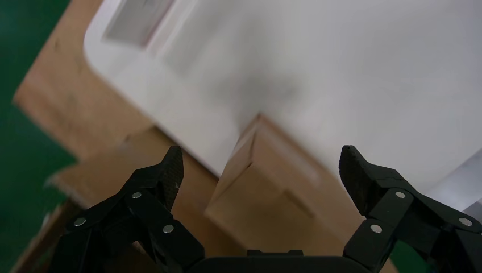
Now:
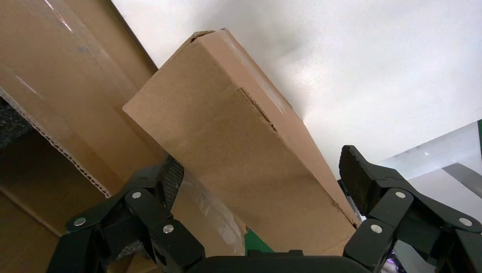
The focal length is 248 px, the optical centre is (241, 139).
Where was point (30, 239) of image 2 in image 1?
out of view
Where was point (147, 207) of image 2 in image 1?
on the gripper
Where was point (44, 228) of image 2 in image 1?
out of view
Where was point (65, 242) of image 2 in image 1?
on the gripper
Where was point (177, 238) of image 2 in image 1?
on the gripper
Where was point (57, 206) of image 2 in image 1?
out of view
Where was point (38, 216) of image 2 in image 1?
out of view
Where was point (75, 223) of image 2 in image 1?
on the gripper
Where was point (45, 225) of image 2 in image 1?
out of view
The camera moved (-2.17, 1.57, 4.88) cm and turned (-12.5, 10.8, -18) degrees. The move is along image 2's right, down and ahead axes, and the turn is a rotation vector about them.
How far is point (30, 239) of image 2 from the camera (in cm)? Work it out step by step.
Same point in image 1: out of view, so can't triangulate
Depth ≈ 38.0 cm
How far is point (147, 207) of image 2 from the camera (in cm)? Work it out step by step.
Same point in image 1: it moves with the camera, so can't triangulate
Depth ≈ 9.8 cm
